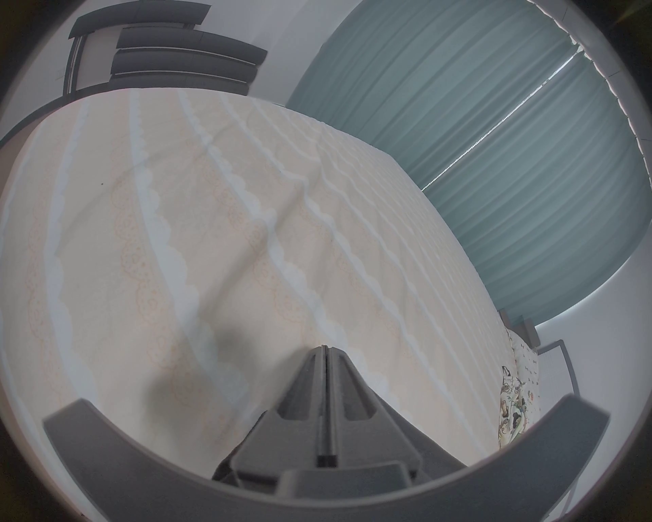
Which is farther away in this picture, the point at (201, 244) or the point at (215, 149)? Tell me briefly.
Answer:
The farther one is the point at (215, 149).
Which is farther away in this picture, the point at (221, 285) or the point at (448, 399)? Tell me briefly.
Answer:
The farther one is the point at (448, 399).
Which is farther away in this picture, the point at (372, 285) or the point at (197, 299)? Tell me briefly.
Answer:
The farther one is the point at (372, 285).
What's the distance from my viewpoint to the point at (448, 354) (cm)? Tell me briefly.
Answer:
Close to 21.6 cm.
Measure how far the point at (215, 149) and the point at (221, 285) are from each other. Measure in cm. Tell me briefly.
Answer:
It's about 15.9 cm.
